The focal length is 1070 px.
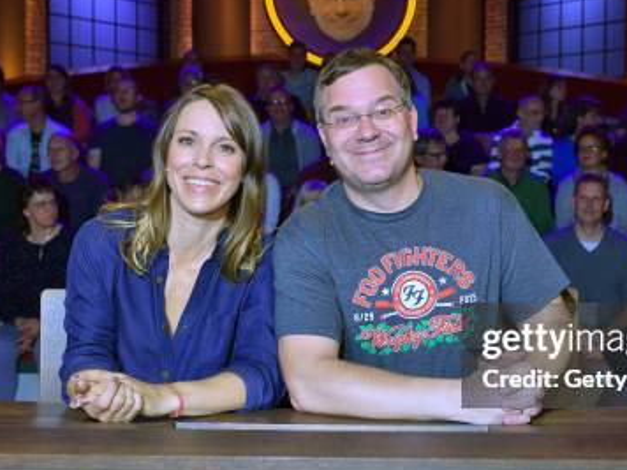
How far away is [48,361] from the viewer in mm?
2113

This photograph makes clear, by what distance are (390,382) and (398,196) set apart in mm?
397

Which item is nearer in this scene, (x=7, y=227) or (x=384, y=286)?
(x=384, y=286)

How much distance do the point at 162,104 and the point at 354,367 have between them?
7543 millimetres

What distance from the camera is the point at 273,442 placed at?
1.36 meters

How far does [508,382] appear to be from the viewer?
1527 mm

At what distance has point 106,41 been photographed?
12473 mm

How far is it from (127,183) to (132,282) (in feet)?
12.6

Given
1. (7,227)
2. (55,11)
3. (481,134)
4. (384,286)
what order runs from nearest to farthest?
(384,286), (7,227), (481,134), (55,11)

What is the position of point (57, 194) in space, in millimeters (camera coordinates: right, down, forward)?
(-1053, -167, 4446)

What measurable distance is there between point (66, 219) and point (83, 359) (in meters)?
2.94

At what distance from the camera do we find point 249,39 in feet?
40.7

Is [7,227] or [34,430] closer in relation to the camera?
[34,430]

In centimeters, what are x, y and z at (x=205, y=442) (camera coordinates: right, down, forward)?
(-14, 27, 137)

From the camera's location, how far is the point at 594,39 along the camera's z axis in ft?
40.0

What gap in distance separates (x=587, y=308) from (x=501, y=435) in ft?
5.67

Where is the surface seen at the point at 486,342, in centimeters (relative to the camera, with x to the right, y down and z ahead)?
(26, 16, 160)

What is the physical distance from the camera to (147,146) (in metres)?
6.40

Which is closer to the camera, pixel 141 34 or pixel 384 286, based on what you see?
pixel 384 286

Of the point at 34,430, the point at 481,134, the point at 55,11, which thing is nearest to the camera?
the point at 34,430

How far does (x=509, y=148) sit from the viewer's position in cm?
552

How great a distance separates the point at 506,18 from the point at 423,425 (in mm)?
11556

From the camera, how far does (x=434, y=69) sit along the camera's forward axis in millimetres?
9553
